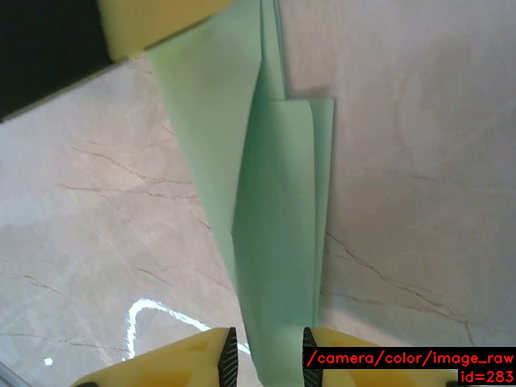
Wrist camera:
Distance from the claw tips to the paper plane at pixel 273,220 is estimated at 3.5cm.
